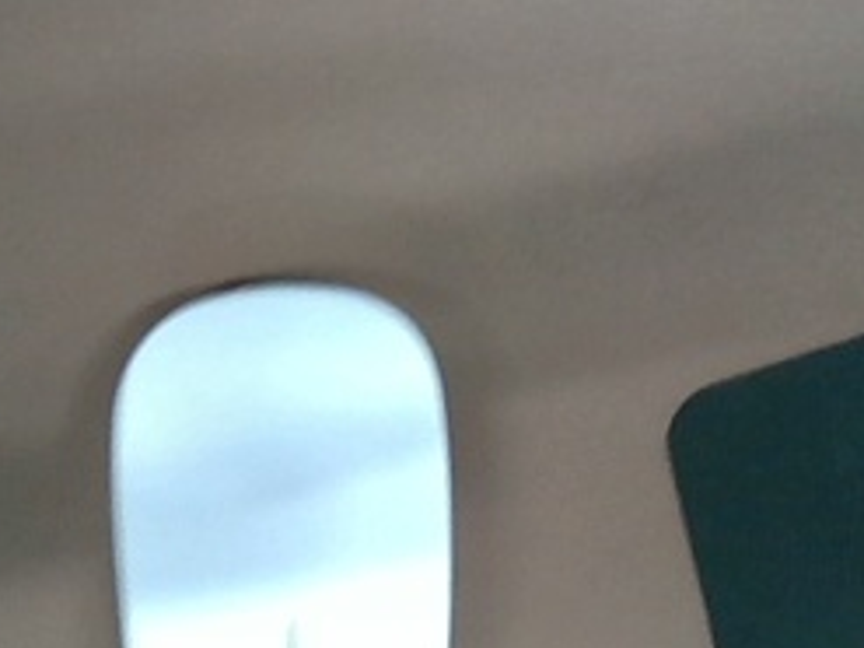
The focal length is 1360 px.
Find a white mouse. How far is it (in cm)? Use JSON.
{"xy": [278, 411], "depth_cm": 24.2}
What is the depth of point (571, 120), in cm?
24.4
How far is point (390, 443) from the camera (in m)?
0.245
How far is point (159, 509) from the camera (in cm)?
24.0
